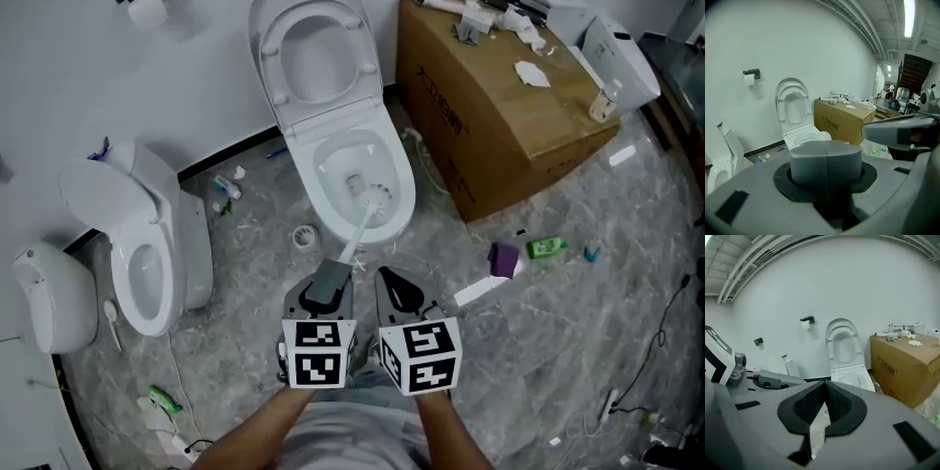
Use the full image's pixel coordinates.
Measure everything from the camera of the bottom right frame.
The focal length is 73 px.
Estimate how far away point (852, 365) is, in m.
0.759
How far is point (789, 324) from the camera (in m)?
1.069
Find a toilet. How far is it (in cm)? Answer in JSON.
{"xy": [850, 377], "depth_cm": 71.2}
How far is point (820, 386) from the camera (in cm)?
9.1
